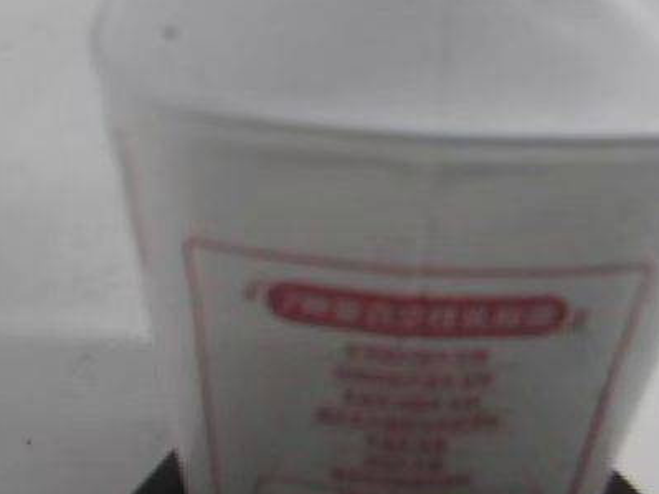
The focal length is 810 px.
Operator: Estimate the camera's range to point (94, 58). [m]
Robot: 0.200m
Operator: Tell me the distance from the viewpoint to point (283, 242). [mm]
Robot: 72mm
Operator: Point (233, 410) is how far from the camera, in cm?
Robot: 8.1cm
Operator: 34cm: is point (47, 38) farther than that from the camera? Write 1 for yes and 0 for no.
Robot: 0
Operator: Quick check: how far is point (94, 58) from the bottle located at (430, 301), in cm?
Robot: 15.3cm
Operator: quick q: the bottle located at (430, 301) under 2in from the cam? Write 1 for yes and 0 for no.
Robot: 0
